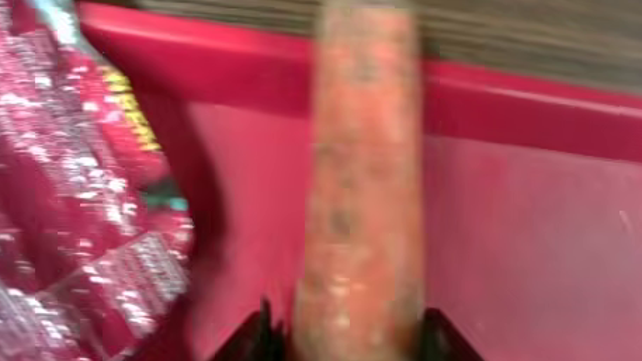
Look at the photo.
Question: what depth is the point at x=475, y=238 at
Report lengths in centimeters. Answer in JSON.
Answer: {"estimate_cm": 11.9}

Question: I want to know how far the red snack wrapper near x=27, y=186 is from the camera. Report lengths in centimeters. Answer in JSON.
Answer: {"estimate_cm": 8.6}

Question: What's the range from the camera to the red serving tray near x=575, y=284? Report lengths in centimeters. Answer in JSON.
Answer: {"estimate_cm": 12.3}

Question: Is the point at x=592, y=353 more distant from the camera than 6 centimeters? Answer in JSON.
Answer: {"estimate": true}

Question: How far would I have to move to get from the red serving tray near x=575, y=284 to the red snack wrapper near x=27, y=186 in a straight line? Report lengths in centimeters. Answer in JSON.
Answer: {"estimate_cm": 13.3}

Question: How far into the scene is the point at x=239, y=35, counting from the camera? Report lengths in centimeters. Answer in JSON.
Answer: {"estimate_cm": 9.6}

